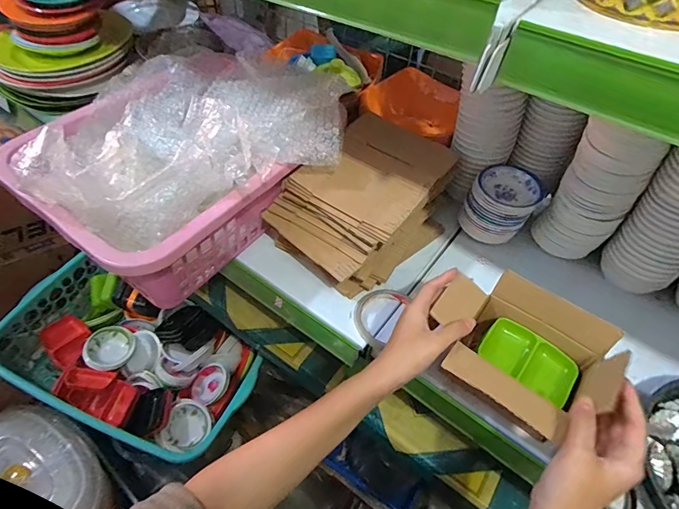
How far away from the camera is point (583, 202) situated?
57.3cm

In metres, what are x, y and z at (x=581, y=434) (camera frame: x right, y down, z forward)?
(0.210, 0.156, 0.369)

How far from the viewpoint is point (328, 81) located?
0.557 metres

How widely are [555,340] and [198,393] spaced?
0.655 metres

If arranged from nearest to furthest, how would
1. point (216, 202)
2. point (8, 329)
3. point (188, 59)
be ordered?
point (216, 202) → point (188, 59) → point (8, 329)

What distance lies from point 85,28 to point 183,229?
1.909ft

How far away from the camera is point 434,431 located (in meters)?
0.599

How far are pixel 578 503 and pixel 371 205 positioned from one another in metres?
0.360

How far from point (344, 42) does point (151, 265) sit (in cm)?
61.9

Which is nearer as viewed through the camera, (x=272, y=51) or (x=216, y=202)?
(x=216, y=202)

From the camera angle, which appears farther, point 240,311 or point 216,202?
point 240,311

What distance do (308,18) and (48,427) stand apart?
1.005 meters

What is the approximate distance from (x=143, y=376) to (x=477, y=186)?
71.0cm

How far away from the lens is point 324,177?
55.9cm

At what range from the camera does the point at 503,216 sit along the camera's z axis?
23.70 inches

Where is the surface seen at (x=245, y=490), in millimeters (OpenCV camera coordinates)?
(-91, 228, 392)

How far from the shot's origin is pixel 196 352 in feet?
2.661

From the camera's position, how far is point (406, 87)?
29.27 inches

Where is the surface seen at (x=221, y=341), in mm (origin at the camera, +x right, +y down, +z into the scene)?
(-247, 181, 839)

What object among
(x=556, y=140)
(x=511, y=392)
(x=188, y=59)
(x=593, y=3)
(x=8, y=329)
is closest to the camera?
(x=593, y=3)

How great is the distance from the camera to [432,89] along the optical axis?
750 millimetres

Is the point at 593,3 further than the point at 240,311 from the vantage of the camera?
No

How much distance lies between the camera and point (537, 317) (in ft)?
1.574
